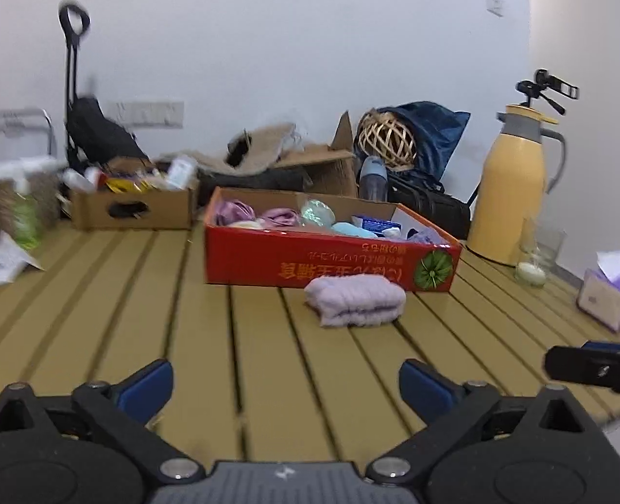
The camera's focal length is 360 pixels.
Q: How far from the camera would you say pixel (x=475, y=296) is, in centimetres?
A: The depth is 47.0 cm.
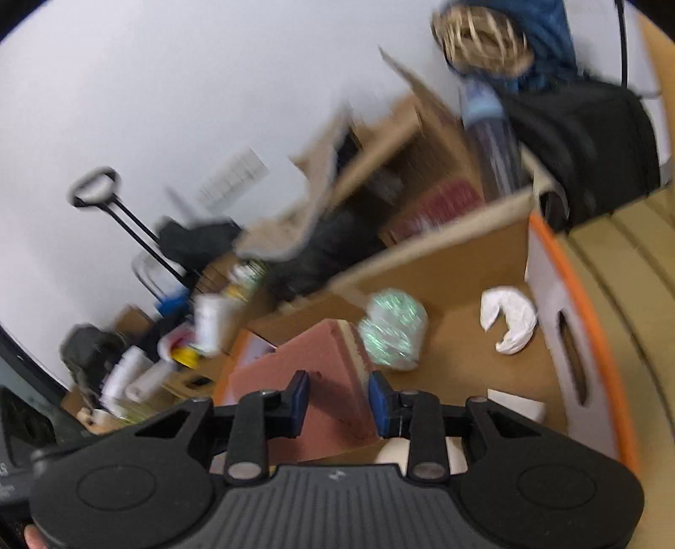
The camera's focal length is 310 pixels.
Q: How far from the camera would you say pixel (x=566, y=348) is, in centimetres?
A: The depth is 16.1 cm.
